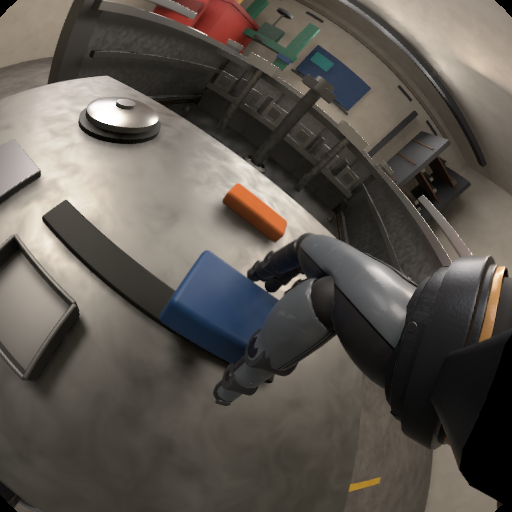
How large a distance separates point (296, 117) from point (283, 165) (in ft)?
3.252

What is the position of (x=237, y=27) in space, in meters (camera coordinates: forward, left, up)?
(2.814, 0.431, 5.324)

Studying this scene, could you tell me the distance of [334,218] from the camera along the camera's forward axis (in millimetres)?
2977

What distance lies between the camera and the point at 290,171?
280.8 centimetres

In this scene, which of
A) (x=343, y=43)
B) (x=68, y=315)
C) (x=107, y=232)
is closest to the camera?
(x=68, y=315)

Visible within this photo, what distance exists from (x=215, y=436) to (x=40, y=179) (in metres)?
0.363

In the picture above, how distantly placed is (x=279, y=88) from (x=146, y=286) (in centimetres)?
250.4

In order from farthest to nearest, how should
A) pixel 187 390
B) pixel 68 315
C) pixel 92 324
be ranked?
pixel 187 390
pixel 92 324
pixel 68 315

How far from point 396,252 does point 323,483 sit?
6.357 feet

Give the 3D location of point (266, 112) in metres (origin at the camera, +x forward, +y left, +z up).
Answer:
(2.297, -0.136, 1.858)

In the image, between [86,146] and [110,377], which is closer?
[110,377]

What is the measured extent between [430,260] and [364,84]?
19.597 feet

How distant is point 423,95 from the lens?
358.1cm

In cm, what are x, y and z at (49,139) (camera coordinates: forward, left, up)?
(18.2, 33.1, 18.7)

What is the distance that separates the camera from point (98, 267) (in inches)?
6.46

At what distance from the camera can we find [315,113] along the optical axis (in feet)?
6.225

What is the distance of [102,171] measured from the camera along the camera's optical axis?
228mm

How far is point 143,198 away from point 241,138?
2.848 meters

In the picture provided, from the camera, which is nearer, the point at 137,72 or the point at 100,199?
the point at 100,199

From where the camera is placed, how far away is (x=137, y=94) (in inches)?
15.72

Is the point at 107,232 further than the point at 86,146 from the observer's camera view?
No

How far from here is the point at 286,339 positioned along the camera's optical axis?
0.288ft

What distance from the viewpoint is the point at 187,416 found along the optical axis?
0.484 ft
